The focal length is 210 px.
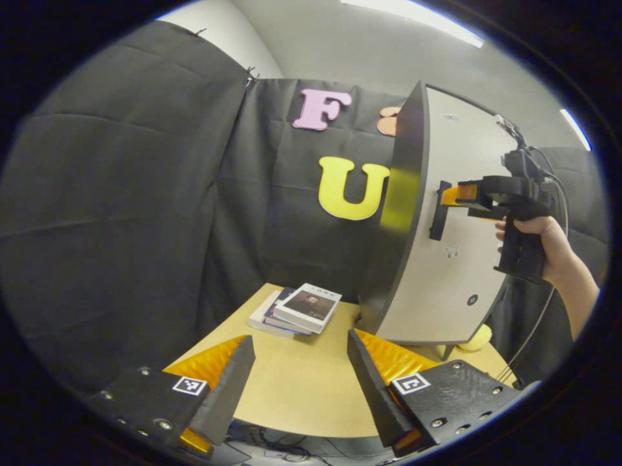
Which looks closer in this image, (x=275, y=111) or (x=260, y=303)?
(x=260, y=303)

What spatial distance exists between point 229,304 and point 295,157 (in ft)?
3.511

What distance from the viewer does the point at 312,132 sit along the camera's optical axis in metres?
1.056

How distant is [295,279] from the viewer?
3.648 feet

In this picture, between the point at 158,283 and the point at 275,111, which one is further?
the point at 275,111

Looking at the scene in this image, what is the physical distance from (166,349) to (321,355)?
0.877 metres

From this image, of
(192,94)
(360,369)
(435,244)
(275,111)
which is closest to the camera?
(360,369)

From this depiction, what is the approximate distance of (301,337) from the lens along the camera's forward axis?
2.187ft

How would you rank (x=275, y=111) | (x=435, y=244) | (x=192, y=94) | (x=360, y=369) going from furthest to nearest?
(x=275, y=111), (x=192, y=94), (x=435, y=244), (x=360, y=369)

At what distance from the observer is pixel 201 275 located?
1.071 meters

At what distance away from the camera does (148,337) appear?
2.190 ft

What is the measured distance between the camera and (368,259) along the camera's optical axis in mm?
1033

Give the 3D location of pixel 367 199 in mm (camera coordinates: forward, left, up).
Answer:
(1017, -290, 193)

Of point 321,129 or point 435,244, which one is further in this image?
point 321,129

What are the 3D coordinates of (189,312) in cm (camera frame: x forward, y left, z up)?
(92.3, 66.6, -50.5)

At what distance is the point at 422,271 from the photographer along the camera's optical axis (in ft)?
1.604

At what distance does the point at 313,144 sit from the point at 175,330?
4.608 feet

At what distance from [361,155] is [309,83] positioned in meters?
0.706

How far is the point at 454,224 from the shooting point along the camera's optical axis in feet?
1.481

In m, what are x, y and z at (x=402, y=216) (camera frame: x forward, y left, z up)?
(0.595, -0.282, 0.058)

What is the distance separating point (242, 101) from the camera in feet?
3.403

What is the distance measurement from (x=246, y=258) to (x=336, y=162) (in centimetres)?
77.7

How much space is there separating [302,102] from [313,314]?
4.310ft
